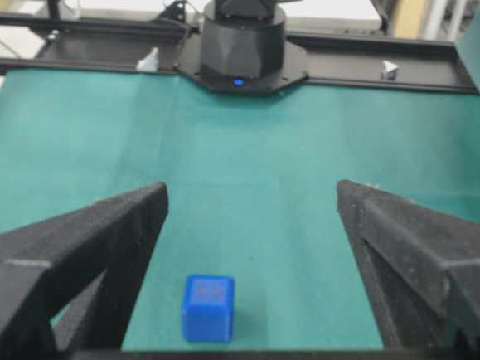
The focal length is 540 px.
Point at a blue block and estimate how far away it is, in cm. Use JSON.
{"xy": [207, 318], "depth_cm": 41.5}
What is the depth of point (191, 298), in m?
0.413
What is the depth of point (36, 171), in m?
0.579
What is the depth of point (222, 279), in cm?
42.7
